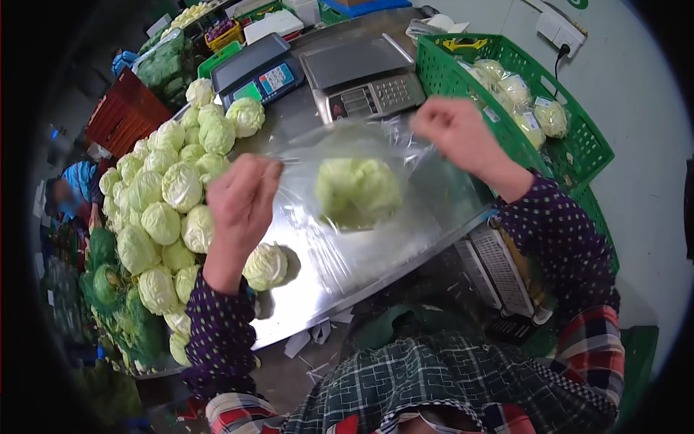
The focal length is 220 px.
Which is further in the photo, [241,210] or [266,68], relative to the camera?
[266,68]

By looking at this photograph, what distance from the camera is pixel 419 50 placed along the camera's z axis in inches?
21.69

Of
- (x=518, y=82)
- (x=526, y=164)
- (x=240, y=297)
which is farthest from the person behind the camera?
(x=518, y=82)

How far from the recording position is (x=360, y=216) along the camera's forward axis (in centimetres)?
34.2

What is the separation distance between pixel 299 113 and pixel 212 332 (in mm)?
690

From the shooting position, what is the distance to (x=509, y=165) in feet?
0.674

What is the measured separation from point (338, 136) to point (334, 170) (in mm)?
358

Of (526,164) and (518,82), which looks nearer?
(526,164)

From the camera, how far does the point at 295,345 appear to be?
3.767 ft

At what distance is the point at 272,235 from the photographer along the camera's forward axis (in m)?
0.585

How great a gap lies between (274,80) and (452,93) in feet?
2.022

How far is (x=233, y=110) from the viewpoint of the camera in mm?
562

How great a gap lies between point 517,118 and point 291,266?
2.543 ft

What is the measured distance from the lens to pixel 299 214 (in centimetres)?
57.2

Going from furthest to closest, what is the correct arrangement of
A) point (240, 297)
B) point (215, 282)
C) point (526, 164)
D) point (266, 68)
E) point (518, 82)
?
point (266, 68) → point (518, 82) → point (526, 164) → point (240, 297) → point (215, 282)

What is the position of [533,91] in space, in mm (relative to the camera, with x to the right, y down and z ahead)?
(613, -431, 545)

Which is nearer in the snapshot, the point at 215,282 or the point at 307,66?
the point at 215,282

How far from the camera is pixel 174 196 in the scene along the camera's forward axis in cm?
42.1

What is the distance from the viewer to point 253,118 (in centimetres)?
60.0

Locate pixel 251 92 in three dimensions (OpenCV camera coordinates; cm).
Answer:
(-42.0, -43.6, 65.5)

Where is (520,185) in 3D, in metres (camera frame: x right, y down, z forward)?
(0.180, -0.029, 0.212)

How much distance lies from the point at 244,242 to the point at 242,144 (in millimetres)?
642

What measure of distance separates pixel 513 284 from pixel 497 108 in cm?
80.2
